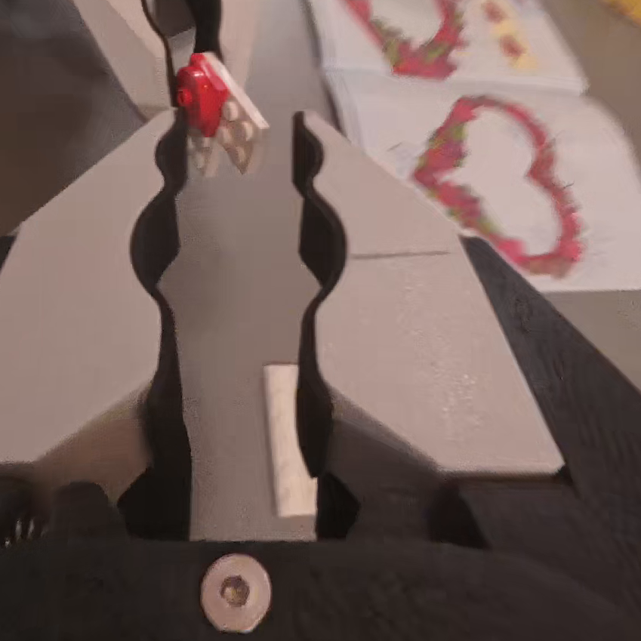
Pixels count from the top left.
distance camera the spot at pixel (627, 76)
around 39 cm
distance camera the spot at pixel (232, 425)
around 22 cm
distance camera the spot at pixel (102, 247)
around 9 cm
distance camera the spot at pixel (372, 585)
around 6 cm
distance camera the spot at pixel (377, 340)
around 8 cm
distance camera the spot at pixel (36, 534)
around 7 cm
